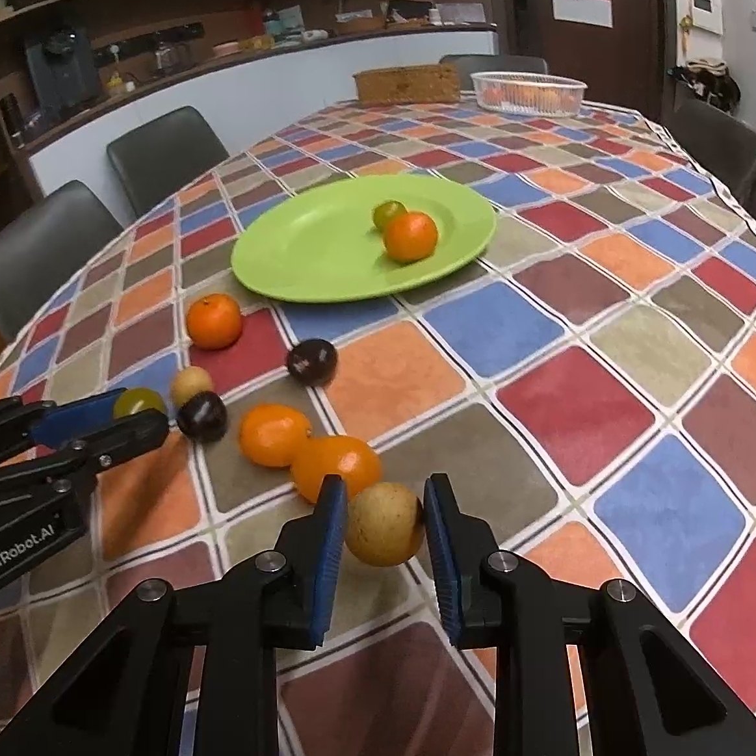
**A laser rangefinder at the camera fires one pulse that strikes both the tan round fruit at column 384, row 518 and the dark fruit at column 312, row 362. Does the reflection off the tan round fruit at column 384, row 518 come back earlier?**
yes

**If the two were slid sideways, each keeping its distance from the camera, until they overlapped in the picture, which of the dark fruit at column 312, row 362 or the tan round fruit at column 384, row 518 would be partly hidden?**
the dark fruit

